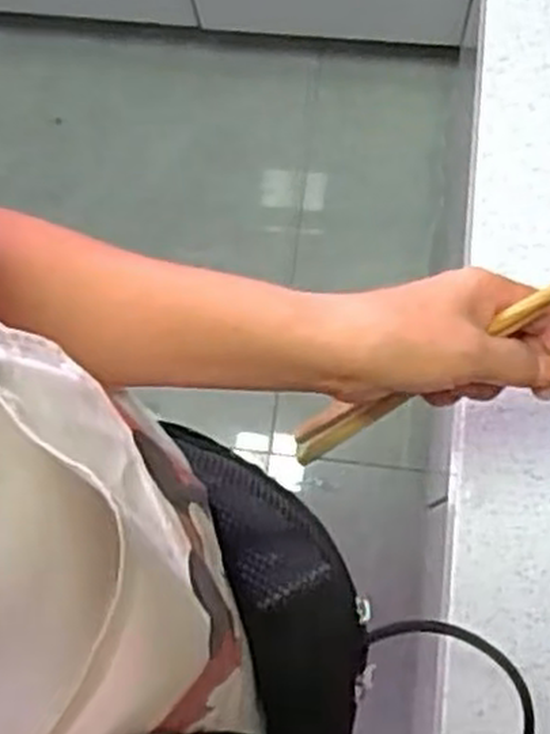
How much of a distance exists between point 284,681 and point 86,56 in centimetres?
134.1

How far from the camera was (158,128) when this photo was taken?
160.8 cm

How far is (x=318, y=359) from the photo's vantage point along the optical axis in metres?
0.406

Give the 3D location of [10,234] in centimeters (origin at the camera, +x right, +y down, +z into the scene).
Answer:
(-11.9, -6.1, 41.0)

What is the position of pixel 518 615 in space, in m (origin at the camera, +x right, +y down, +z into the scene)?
(0.152, 0.150, 0.588)

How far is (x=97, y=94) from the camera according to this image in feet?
5.181

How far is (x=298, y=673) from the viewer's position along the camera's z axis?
1.637 ft

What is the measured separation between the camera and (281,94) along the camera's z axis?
1.579m

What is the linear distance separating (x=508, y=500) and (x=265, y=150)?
112.7 centimetres

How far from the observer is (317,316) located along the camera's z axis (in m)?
0.410

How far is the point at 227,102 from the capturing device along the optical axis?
5.217 ft

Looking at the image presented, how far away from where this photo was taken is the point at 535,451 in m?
0.603

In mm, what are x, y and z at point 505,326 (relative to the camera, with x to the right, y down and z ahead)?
(108, -20, 420)

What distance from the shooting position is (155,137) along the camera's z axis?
1.611 metres

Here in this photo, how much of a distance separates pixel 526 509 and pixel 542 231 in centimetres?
19.5

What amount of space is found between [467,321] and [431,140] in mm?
1215
